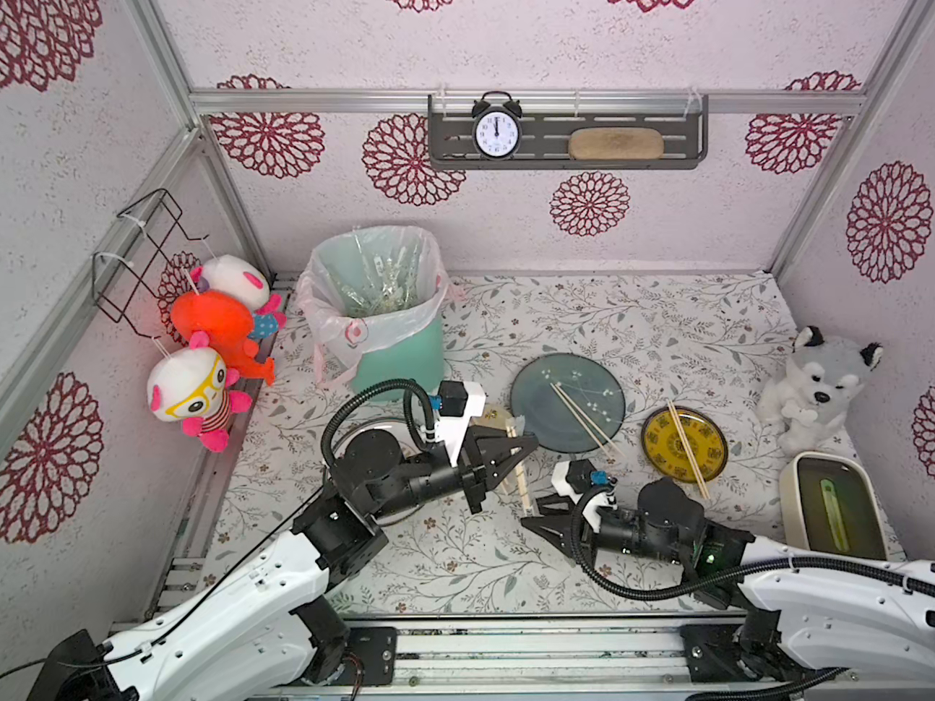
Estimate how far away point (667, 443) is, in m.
0.970
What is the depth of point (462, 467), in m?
0.582
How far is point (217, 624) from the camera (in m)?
0.469
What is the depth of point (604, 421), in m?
0.981
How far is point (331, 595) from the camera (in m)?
0.799
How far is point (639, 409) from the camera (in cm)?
101.7
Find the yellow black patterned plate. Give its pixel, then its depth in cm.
(662, 446), 96.3 cm
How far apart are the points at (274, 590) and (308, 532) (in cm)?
6.3
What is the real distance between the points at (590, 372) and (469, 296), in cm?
32.7
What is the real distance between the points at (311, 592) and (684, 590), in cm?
37.7
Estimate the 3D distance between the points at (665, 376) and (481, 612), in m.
0.554
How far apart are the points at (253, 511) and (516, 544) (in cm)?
44.0
